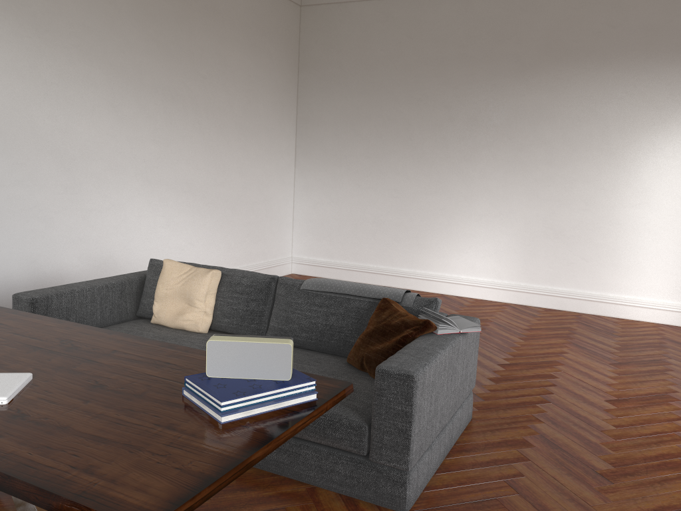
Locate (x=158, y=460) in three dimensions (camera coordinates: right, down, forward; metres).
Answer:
(-0.45, 0.48, 1.47)

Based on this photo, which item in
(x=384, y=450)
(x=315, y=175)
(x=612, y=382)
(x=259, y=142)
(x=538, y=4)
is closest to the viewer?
(x=384, y=450)

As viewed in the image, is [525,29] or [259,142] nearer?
[525,29]

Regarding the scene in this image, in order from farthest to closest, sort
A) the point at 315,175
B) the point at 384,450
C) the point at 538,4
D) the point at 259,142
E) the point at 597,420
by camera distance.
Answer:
the point at 315,175 → the point at 259,142 → the point at 538,4 → the point at 597,420 → the point at 384,450

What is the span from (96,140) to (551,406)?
14.1ft

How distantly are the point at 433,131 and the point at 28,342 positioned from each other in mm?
5914

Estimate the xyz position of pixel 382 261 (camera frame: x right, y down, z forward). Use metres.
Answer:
(0.56, -0.10, 7.88)

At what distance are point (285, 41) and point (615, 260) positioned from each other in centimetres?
490

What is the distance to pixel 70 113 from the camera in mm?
4918

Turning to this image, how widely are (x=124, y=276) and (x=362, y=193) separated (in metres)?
4.18

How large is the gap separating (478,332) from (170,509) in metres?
2.61

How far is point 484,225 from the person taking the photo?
7.23 metres

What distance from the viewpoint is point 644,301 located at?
21.5 feet

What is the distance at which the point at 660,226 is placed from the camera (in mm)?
6406

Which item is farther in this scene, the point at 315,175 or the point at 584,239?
the point at 315,175

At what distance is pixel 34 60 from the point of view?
4.58 m

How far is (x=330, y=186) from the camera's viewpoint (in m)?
8.09

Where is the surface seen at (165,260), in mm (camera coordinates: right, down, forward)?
(-1218, -55, 4099)

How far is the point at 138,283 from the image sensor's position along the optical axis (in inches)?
170

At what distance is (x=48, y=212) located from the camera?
484 cm

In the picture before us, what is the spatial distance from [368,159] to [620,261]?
330cm

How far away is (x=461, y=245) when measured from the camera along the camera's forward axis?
7.39 metres
